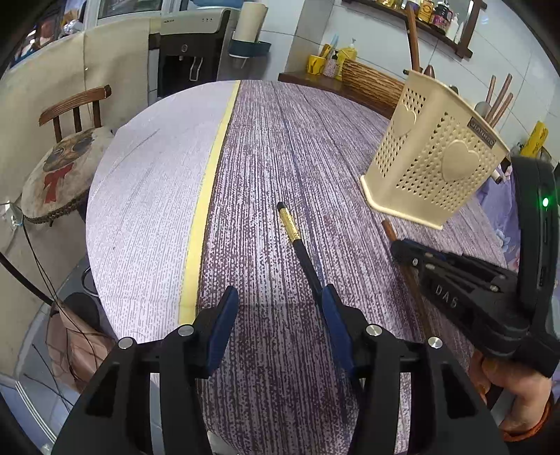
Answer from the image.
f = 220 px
Hey, which is nearer the camera, the spot at (349,407) or the spot at (210,92)?
=> The spot at (349,407)
Now find how far the spot at (402,334) is from the spot at (210,92). Use millimeters.
=> 486 mm
The spot at (244,270) is how far from the camera? Use millimeters.
=> 144 mm
Give me the range from the camera to the spot at (351,349). Use millimeters.
=> 66 mm
Of the spot at (355,177) and the spot at (402,334), which one is farther from the camera?
=> The spot at (355,177)
How much distance separates the camera from the spot at (373,183)? Use millimeters.
=> 223 mm
